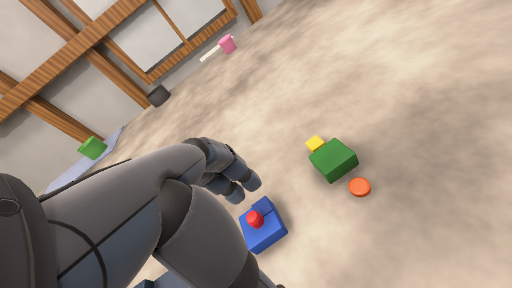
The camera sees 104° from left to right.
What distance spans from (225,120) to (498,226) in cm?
56.8

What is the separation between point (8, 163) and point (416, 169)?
2.983m

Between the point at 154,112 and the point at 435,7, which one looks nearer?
the point at 435,7

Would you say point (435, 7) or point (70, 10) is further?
point (70, 10)

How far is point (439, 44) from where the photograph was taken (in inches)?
14.87

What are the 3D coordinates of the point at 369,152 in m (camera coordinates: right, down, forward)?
(0.177, 0.013, 0.313)

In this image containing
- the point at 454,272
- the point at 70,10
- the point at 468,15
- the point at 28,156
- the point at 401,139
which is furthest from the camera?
the point at 28,156

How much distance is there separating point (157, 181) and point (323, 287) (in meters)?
0.255

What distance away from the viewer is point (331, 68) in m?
0.511

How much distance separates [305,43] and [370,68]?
12.55 inches

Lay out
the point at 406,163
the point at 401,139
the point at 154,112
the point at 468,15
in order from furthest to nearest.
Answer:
the point at 154,112
the point at 468,15
the point at 401,139
the point at 406,163

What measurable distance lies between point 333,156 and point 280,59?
514 millimetres

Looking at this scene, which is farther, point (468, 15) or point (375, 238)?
point (468, 15)

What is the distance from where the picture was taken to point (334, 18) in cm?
69.3

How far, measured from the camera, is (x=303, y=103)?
1.571 feet

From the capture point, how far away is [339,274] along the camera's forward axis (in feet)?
0.771

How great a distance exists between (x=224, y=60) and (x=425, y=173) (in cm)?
102.9

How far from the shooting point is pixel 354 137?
1.129 feet

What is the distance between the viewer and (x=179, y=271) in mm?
67

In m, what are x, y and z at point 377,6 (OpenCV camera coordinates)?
(0.358, -0.405, 0.591)

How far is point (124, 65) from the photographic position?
1.767m

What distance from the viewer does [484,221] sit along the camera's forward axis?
0.202 metres

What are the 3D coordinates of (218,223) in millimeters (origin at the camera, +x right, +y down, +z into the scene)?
(-13, 28, 71)
